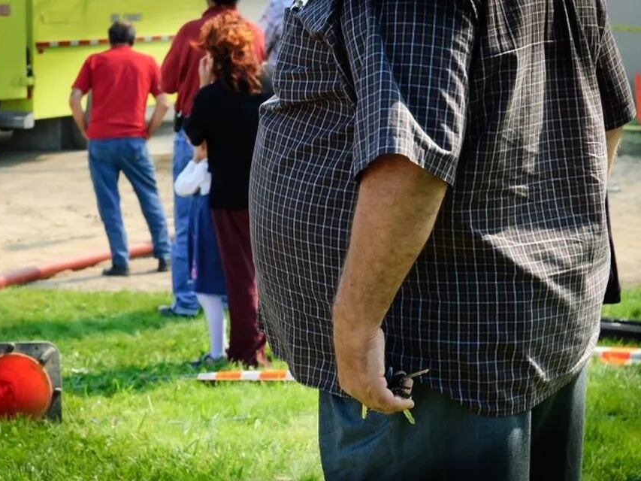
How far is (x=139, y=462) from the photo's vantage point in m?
4.29

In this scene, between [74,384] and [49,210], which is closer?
[74,384]

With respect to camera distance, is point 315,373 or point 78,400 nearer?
point 315,373

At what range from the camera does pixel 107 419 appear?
503 centimetres

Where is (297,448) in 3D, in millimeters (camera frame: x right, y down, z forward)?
(-86, 768, 4589)

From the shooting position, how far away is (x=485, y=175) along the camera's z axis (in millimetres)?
2285

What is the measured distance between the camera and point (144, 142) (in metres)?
9.38

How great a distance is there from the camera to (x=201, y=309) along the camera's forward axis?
7.83m

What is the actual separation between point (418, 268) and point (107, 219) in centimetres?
714

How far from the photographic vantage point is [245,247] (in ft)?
20.2

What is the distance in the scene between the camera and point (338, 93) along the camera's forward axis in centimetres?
233

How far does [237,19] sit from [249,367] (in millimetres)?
1751

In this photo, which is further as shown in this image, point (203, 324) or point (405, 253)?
point (203, 324)

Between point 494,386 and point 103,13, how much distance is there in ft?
38.5

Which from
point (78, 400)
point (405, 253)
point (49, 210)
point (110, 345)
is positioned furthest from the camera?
point (49, 210)

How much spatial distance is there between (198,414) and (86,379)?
1101 millimetres

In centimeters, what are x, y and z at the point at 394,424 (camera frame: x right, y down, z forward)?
(14, 35, 237)

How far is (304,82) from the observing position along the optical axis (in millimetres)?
2377

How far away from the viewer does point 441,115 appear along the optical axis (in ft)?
7.08

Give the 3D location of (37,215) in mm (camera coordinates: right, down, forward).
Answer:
(-2613, -233, 11476)

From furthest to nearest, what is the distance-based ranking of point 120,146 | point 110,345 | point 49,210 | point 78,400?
1. point 49,210
2. point 120,146
3. point 110,345
4. point 78,400

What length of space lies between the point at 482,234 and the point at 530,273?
0.12 metres

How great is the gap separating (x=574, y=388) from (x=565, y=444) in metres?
0.13
